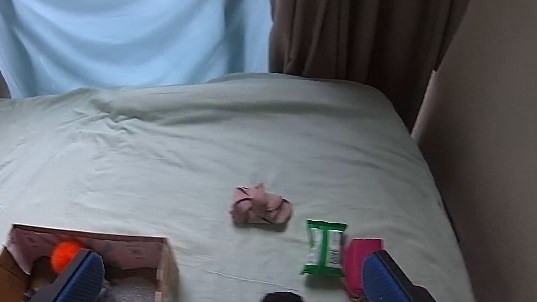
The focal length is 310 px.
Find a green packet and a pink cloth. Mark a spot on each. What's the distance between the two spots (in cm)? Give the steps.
Green packet: at (325, 235), depth ~ 49.6 cm
Pink cloth: at (254, 204), depth ~ 54.9 cm
Offset across the image ~ 13.0 cm
Depth offset = 54.9 - 49.6 = 5.3 cm
Total distance = sqrt(offset across the image**2 + depth offset**2) = sqrt(13.0**2 + 5.3**2) = 14.0 cm
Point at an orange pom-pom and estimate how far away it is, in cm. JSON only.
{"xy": [65, 249], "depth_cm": 44.0}
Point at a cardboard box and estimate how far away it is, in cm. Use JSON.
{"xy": [126, 256], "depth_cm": 47.4}
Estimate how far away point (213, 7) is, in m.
0.94
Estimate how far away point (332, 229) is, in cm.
51.3
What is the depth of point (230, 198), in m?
0.61
